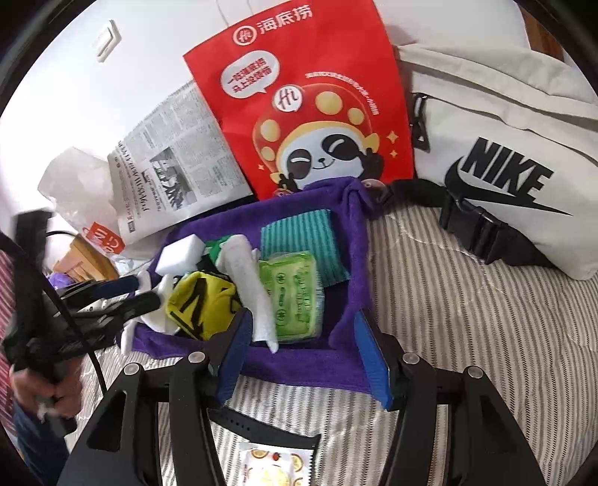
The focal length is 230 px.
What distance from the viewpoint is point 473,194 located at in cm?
18.0

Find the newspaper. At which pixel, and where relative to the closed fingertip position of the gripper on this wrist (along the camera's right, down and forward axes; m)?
(175, 164), offset (-0.204, -0.178, 0.175)

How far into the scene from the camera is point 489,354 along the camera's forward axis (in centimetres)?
12.3

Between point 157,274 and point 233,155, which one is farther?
point 157,274

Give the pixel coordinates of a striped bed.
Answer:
(467, 318)

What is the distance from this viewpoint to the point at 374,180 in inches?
10.76

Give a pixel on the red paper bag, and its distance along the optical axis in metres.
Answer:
(299, 93), 0.212 metres

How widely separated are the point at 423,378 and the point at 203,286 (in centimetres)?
24.5

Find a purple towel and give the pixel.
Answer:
(348, 254)

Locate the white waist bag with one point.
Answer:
(504, 149)

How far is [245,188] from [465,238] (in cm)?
29.4

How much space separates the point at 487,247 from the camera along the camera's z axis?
16.5 cm

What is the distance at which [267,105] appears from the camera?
0.750 ft

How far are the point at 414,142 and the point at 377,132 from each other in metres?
0.05

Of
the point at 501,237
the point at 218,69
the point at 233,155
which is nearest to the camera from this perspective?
the point at 501,237

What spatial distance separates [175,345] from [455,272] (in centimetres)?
28.9

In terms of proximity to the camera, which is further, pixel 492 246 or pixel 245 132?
pixel 245 132

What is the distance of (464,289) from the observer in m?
0.17

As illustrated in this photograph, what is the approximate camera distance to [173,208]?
35.3 cm

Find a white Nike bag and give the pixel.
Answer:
(497, 123)

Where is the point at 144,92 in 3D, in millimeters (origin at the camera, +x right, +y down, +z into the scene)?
(-246, -248, 222)

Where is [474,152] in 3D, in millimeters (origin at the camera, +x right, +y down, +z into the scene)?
(162, -96, 157)

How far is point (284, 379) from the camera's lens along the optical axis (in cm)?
16.6
